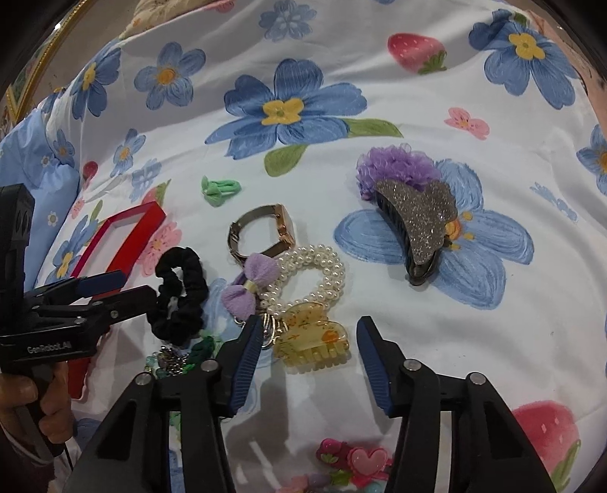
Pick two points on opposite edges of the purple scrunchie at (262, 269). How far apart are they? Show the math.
True size: about 5.0 cm
Opposite edges: (230, 312), (271, 258)
Apparent size = sqrt((271 - 230)^2 + (312 - 258)^2) = 68 px
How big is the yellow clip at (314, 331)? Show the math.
True size: about 3.9 cm
Opposite edges: (276, 339), (343, 326)
Apparent size = sqrt((343 - 276)^2 + (339 - 326)^2) = 68 px
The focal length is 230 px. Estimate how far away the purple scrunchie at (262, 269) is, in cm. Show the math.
Depth = focal length * true size / apparent size = 230 * 5.0 / 68 = 16.9 cm
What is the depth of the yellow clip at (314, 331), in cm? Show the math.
Depth = focal length * true size / apparent size = 230 * 3.9 / 68 = 13.2 cm
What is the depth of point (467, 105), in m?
0.265
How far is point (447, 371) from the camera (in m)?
0.110
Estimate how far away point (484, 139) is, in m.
0.240
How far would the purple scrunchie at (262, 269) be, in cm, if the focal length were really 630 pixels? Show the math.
Depth = focal length * true size / apparent size = 630 * 5.0 / 68 = 46.3 cm
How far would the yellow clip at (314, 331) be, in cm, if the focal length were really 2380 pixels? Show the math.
Depth = focal length * true size / apparent size = 2380 * 3.9 / 68 = 136.5 cm
